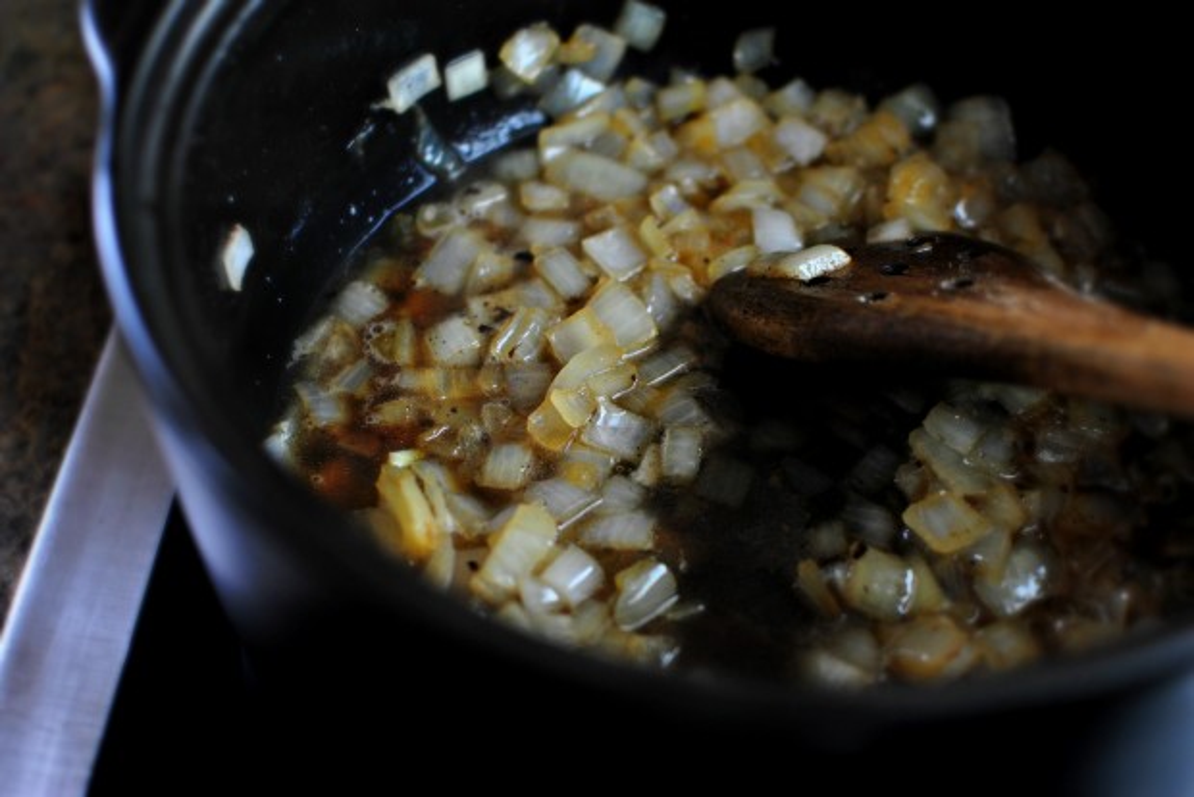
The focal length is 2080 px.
- Could you estimate how far the spot at <655, 482> is from the camera, in cm? Just the number.
= 30.3
- please estimate depth for the diced onion at <802, 262>
Use cm. Just the number.
= 30.4
- How much distance separates the camera from the spot at <513, 553>, in cm? Just the number.
= 28.1
- Q: distance between the spot at <513, 553> and the diced onion at <802, 262>, in cm? Just the number.
= 6.2
